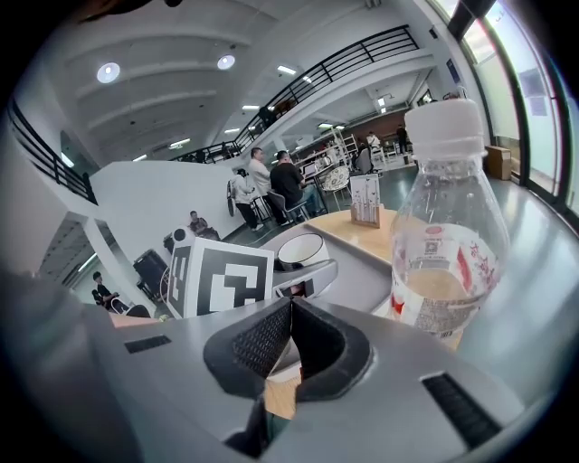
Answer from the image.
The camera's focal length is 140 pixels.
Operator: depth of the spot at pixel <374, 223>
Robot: Roughly 0.35 m.
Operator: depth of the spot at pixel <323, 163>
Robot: Roughly 2.56 m.
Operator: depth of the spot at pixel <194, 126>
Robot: Roughly 4.50 m.
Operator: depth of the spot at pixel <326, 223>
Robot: Roughly 0.50 m.
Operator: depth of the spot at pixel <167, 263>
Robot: Roughly 2.62 m.
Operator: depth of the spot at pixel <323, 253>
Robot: Roughly 0.19 m.
